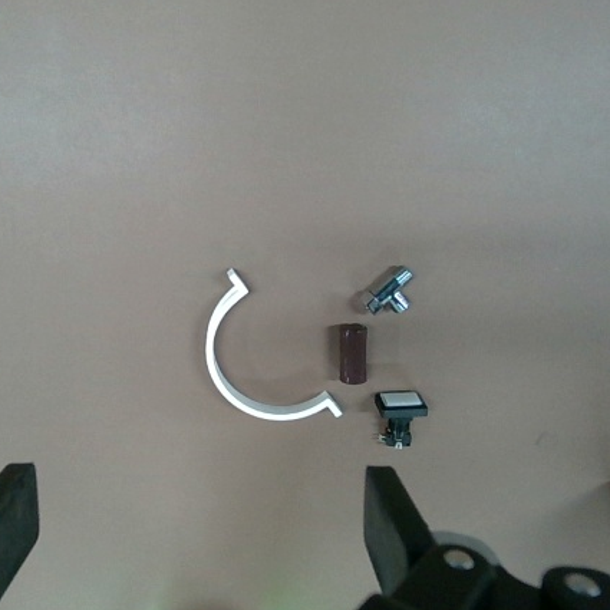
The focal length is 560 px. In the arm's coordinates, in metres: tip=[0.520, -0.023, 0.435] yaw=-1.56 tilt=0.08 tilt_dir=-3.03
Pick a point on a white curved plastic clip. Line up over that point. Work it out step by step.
White curved plastic clip: pixel (238, 289)
Where the gripper would land: (222, 276)
Error right in the image ≈ 0.018 m
Error up in the image ≈ -0.011 m
Image right, in the arm's axes = (cos(yaw), sin(yaw)) = (cos(-1.56), sin(-1.56)) = (0.011, -1.000)
Image up, in the arm's axes = (-sin(yaw), cos(yaw)) = (1.000, 0.011)
Move = error right × image right + error up × image up = 0.018 × (0.011, -1.000) + (-0.011) × (1.000, 0.011) = (-0.011, -0.018) m
Target = tip + move = (0.520, -0.023) + (-0.011, -0.018) = (0.509, -0.041) m
Length of the move = √((-0.011)² + (-0.018)²) = 0.021 m
Lined up to begin with (within 0.02 m)? 0.021 ≥ 0.02, so no
